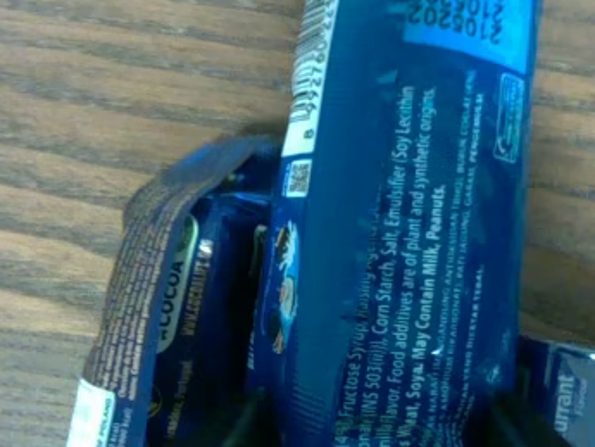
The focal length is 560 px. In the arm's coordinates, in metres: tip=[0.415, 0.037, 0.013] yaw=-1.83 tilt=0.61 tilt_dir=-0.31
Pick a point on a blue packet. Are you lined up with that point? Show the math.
Blue packet: pixel (385, 354)
Going straight down, the gripper lands at: (365, 421)
Offset right in the image ≈ 0.002 m
Offset up in the image ≈ 0.013 m
Image right, in the arm's axes = (cos(yaw), sin(yaw)) = (cos(-1.83), sin(-1.83)) = (-0.256, -0.967)
Image up, in the arm's axes = (-sin(yaw), cos(yaw)) = (0.967, -0.256)
Move = offset right × image right + offset up × image up = 0.002 × (-0.256, -0.967) + 0.013 × (0.967, -0.256) = (0.012, -0.005) m
New position = tip + move = (0.415, 0.037) + (0.012, -0.005) = (0.427, 0.032) m
Distance to move = √(0.012² + (-0.005)²) = 0.013 m
Lined up (within 0.02 m)? 0.013 < 0.02, so yes
